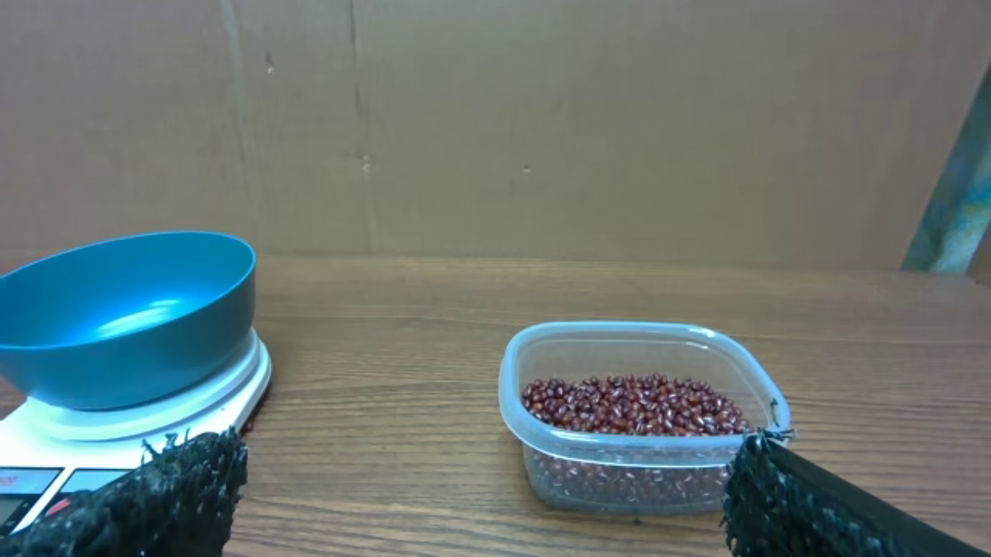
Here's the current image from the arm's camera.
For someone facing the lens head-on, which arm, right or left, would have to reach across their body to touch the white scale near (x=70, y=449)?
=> left
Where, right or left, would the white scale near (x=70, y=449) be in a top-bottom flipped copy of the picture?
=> left
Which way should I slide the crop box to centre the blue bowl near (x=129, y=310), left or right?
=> left
